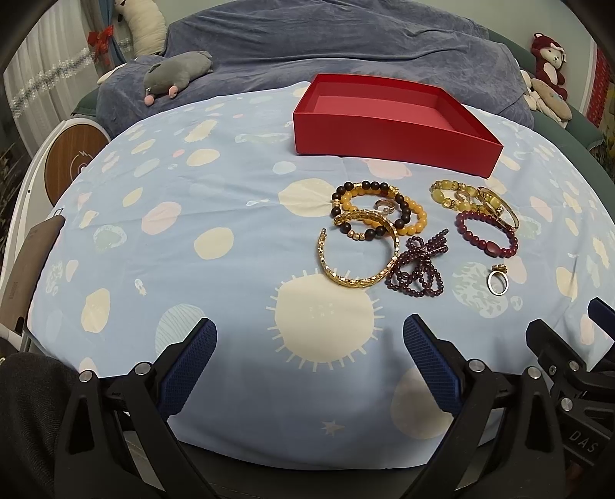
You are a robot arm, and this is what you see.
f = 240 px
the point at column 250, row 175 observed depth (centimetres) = 22.8
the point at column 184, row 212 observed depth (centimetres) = 20.4
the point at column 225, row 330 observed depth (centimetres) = 13.6
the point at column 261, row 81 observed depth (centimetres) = 74.7
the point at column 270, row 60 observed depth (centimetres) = 94.7
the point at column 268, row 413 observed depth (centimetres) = 10.5
